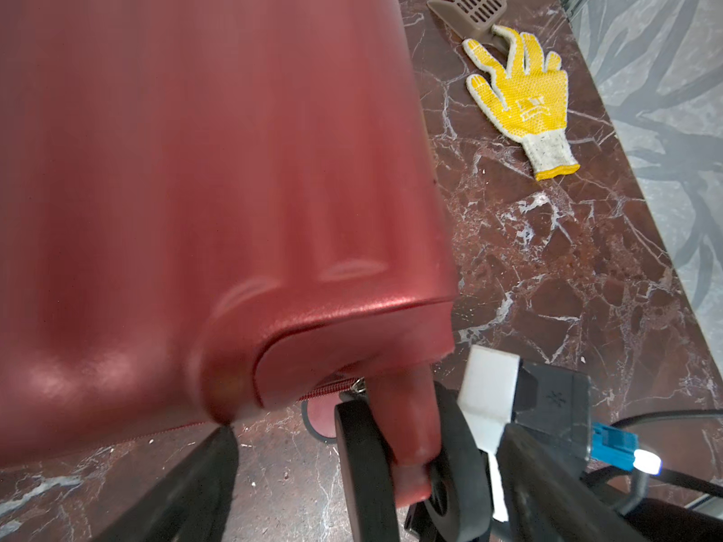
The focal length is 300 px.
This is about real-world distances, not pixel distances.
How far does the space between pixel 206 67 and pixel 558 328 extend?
1.382 feet

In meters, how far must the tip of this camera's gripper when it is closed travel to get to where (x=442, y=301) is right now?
0.047

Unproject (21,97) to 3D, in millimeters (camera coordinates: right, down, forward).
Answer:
(-103, -50, 94)

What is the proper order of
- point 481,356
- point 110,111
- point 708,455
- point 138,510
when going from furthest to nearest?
point 708,455 → point 481,356 → point 110,111 → point 138,510

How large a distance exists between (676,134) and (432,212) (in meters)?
0.596

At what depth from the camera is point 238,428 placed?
0.290 metres

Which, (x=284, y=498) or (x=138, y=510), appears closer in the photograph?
(x=138, y=510)

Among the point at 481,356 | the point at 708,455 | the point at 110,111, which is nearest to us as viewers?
the point at 110,111

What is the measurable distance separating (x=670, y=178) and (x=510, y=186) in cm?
29.2

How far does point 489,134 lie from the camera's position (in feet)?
1.370

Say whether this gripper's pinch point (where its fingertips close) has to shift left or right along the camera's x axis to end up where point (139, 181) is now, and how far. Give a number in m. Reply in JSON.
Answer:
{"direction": "left", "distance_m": 0.071}

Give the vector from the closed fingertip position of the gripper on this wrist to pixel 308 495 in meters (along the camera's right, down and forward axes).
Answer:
(-0.051, 0.148, 0.193)

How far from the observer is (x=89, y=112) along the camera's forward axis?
0.096 metres

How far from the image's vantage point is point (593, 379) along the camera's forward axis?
1.196 ft

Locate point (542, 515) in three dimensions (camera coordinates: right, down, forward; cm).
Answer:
(4.4, 5.5, 7.2)

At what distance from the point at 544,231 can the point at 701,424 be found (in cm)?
29.9

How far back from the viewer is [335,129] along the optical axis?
0.349ft

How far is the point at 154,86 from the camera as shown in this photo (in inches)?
3.93

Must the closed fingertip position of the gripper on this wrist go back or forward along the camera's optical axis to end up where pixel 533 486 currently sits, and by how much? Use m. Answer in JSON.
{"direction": "back", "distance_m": 0.021}

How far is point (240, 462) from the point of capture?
285mm

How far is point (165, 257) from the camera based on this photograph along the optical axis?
94 millimetres

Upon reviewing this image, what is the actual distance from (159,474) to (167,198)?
28.5 centimetres

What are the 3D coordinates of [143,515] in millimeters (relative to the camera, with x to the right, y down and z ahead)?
(-45, 47, 64)

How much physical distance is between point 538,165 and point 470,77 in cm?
15.1

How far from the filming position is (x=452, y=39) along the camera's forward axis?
442 mm

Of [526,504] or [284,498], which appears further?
[284,498]

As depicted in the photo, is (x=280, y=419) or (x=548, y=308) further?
(x=548, y=308)
